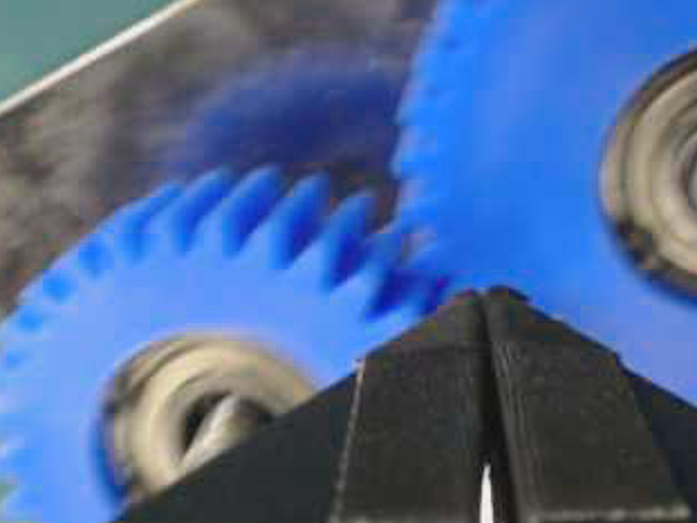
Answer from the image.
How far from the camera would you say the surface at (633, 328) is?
17.7 cm.
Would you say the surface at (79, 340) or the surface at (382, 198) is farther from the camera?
The surface at (382, 198).
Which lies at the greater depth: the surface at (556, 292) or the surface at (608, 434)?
The surface at (556, 292).
